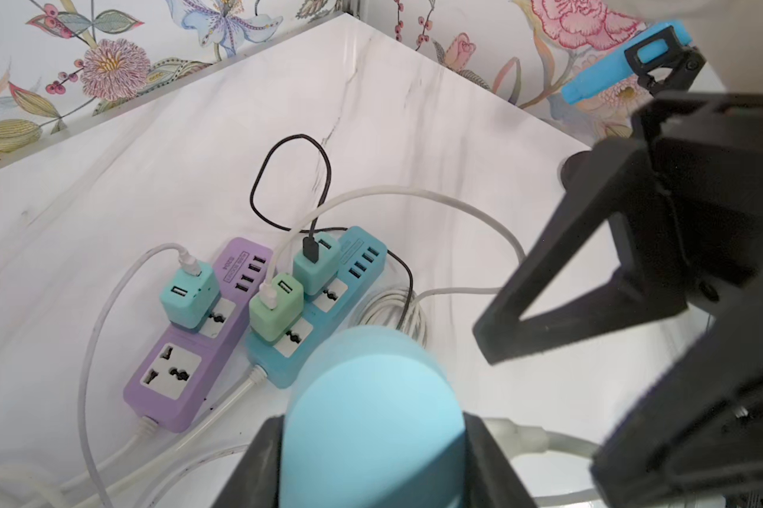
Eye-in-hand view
Operator: Suppose the blue charger block at [371, 462] and the purple power strip at [174, 379] were shifted, keeping their distances from the camera, so it looked straight through both. Which would be at the back, the purple power strip at [174, 379] or the blue charger block at [371, 462]?
Robot: The purple power strip.
Operator: If something struck the teal adapter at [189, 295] on its right as seen in the photo, would the teal adapter move toward the middle or the edge of the frame?
Robot: The edge.
Operator: From the point of view of a person staring straight into this camera, is the purple power strip at [174, 379] toward their right or left?
Robot: Right.
Operator: Excluding the object nearer the right edge of the view, which one remains, the blue charger block at [371, 462] or the teal adapter?
Robot: The teal adapter.
Operator: If each object's y is its pixel distance from the top edge of the image, which is farther from zero, the teal adapter or the purple power strip at [174, 379]?
Robot: The purple power strip.
Operator: If the photo is rotated 90 degrees clockwise, which ends up farther left: the purple power strip at [174, 379] or the teal adapter?
Robot: The purple power strip.
